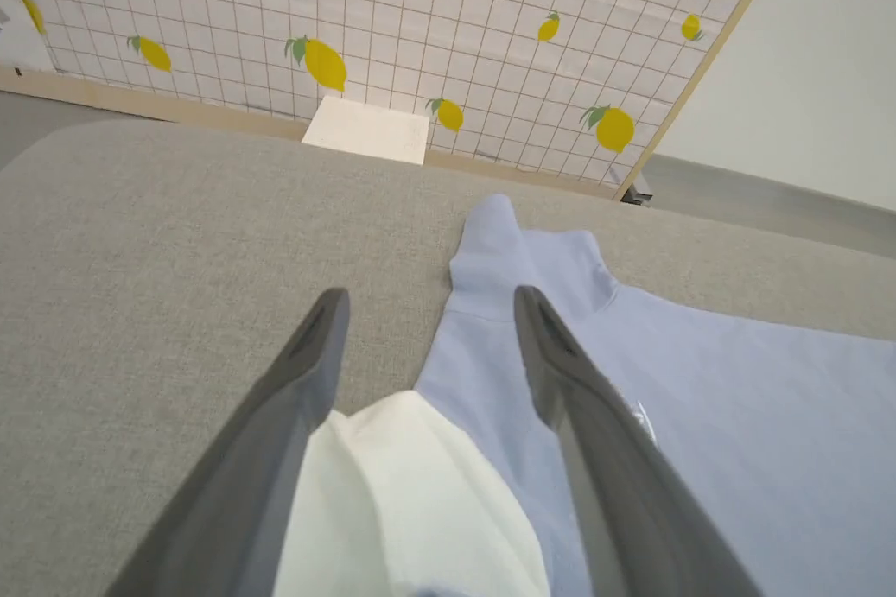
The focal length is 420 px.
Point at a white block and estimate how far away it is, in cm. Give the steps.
Pixel: (353, 127)
Edges: (313, 118), (426, 142)
Apparent size = √((426 - 313)² + (142 - 118)²) = 116 px
Real size ≈ 21.8 cm
Distance = focal length · real size / apparent size = 420 · 21.8 / 116 = 78.9 cm
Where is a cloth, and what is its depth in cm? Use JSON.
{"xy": [407, 526], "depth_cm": 19.1}
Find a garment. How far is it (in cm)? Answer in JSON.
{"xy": [810, 421], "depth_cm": 27.0}
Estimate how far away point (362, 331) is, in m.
0.258
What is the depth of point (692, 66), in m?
0.746
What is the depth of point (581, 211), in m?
0.390
